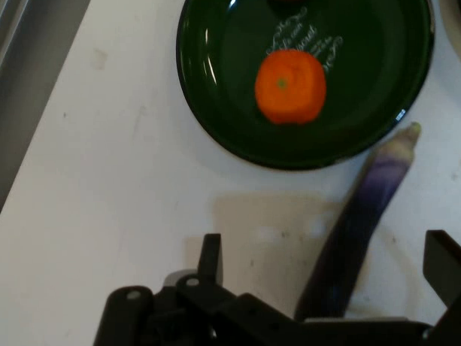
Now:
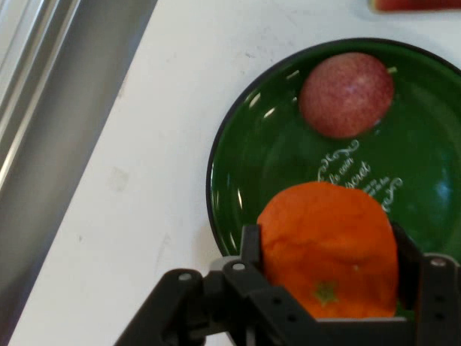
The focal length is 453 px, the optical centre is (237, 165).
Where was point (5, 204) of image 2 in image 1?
out of view
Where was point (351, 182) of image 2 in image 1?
[301, 44]
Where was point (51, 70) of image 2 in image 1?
out of view
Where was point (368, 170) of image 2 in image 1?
[314, 32]
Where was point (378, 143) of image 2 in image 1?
[323, 8]
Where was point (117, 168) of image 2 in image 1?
[98, 50]
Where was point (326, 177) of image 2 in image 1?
[280, 42]
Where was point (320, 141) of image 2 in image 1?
[275, 10]
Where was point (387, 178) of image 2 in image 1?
[330, 37]
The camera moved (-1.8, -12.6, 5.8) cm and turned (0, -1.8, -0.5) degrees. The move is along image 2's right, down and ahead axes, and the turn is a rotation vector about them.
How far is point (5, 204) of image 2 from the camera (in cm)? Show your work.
Match in image 1: out of view, so can't triangulate
Depth by eye ≈ 53.2 cm
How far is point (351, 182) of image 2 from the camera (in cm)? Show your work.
Match in image 1: (301, 44)
Lens distortion: small
Without the rotation = (301, 44) rotated by (0, 1.8, 0.5) degrees = (317, 44)
Disparity in y = 44 - 182 = -138 px
Pixels from centre = 44 - 165 = -121 px
Depth = (focal length · move down - pixels from centre · move ahead) / disparity = (453 · (-12.6) - (-121) · 5.8) / (-138) = (-5707.8 - (-701.8)) / (-138) = -5006 / (-138) = 36.3 cm
